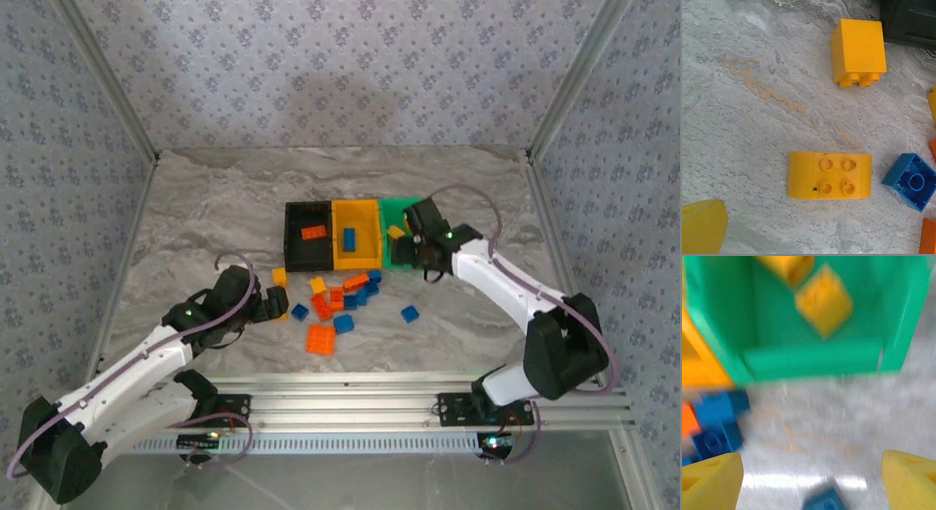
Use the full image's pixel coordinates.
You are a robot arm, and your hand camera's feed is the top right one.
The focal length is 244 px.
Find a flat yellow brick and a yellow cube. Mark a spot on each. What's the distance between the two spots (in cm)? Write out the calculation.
Flat yellow brick: at (829, 174), depth ≈ 16.6 cm
Yellow cube: at (858, 52), depth ≈ 16.9 cm
Offset in the image plane ≈ 8.7 cm
Depth offset = 16.9 - 16.6 = 0.3 cm
Straight-line distance = √(offset in the image plane² + depth offset²) = √(8.7² + 0.3²) = 8.7 cm
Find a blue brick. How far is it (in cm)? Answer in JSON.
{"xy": [912, 181], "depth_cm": 19.0}
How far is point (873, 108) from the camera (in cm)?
20.3
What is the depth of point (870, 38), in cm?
17.3
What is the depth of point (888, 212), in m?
0.197
